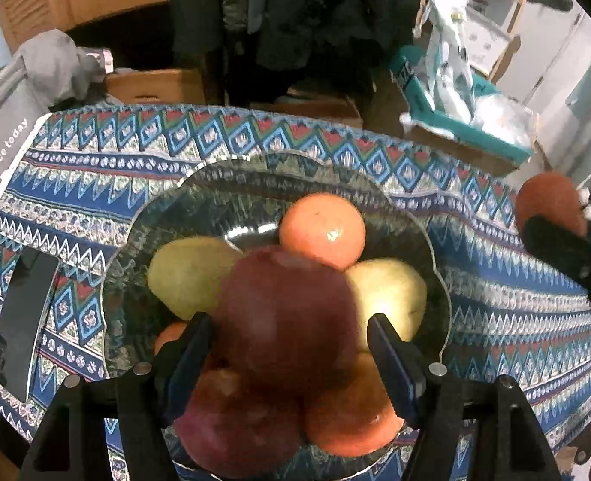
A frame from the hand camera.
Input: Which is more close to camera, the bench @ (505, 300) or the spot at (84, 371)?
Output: The spot at (84, 371).
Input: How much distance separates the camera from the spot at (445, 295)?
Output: 16.2 centimeters.
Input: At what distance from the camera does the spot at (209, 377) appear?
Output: 12.8 centimeters.
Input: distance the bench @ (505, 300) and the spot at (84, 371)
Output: 43.4 centimeters.
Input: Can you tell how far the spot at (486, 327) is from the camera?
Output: 20.2 centimeters.
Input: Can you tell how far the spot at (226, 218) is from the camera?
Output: 20.5 centimeters.
